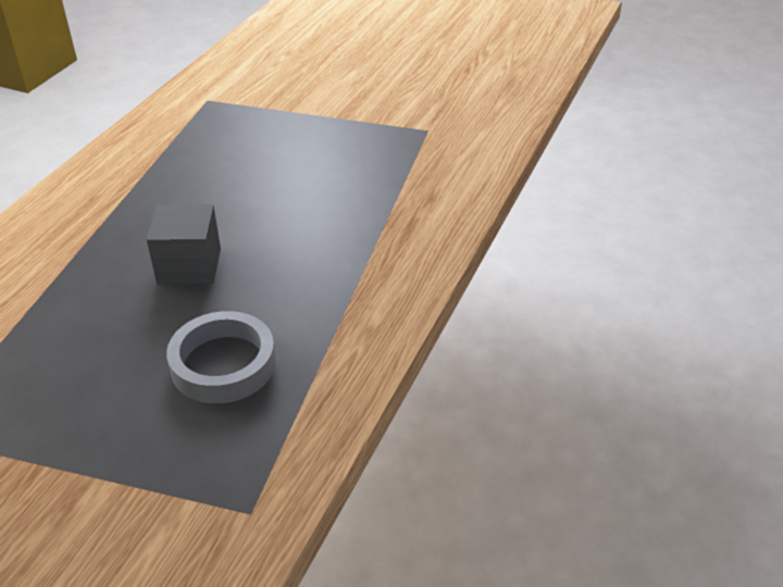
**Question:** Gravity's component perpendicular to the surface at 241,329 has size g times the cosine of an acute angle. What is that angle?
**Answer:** about 90°

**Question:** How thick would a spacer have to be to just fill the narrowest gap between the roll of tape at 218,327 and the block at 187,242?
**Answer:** about 7.2 cm

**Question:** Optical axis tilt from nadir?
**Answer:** about 49°

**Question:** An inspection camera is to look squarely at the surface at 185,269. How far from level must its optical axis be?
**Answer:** about 0°

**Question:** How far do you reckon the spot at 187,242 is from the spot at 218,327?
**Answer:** about 9.9 cm

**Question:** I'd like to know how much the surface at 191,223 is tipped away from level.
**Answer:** about 0°

